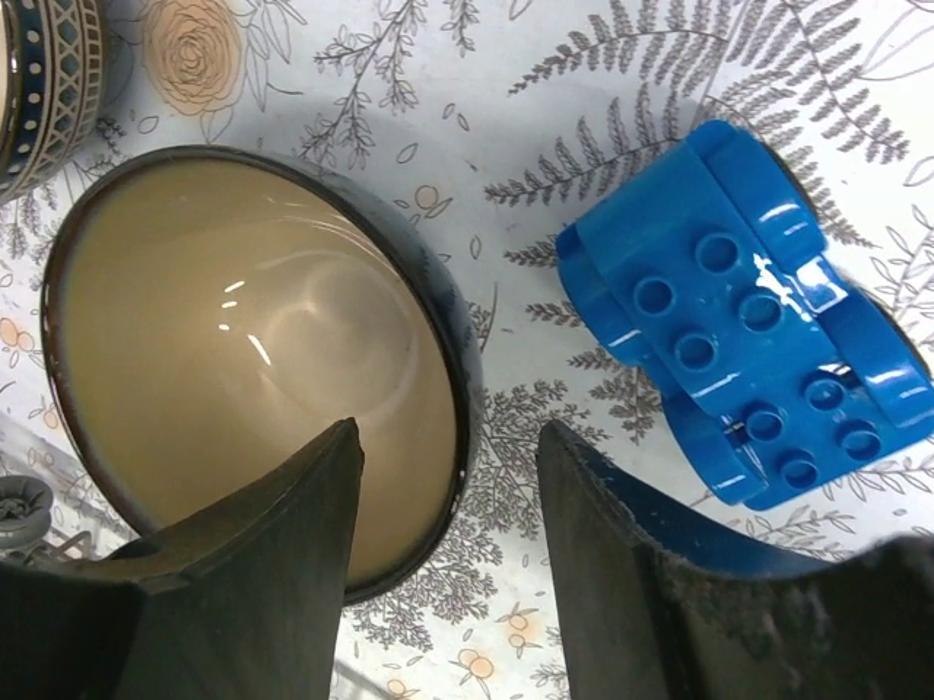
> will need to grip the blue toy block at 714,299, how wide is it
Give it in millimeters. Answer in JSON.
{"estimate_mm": 50}
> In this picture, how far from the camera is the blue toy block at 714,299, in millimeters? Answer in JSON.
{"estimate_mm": 141}
